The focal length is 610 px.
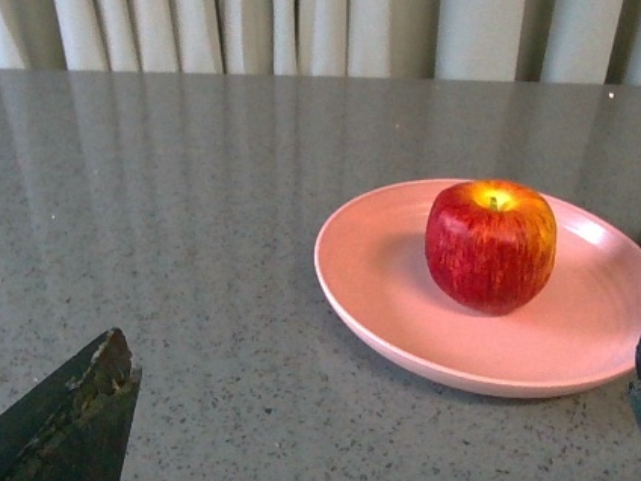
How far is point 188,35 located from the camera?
693 mm

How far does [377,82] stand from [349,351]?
46.0 cm

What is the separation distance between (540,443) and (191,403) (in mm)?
159

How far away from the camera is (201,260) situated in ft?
1.264

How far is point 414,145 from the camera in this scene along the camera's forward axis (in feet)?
1.810

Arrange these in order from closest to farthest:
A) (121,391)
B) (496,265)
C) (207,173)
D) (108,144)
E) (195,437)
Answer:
(121,391)
(195,437)
(496,265)
(207,173)
(108,144)

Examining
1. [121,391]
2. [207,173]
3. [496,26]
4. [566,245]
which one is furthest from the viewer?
[496,26]

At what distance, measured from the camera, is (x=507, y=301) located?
0.316 meters

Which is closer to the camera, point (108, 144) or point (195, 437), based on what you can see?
point (195, 437)

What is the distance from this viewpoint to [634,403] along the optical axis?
0.100m

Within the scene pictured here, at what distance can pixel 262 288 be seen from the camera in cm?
36.3

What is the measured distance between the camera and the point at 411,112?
62.4cm

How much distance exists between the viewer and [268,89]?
67.4 centimetres

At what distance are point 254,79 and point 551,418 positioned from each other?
0.536m

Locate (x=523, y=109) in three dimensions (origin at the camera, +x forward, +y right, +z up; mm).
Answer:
(639, 218, 140)

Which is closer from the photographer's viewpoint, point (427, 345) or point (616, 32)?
point (427, 345)

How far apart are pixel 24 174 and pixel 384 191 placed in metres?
0.296

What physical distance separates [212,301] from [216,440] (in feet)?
0.327

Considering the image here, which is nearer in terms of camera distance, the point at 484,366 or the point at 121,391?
the point at 121,391

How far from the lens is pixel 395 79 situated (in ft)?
2.350

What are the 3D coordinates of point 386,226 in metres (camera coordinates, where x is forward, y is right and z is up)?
(0.401, 0.043, 0.010)

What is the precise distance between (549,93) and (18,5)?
0.631 meters

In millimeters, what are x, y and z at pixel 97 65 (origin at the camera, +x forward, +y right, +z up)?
(716, -270, 211)
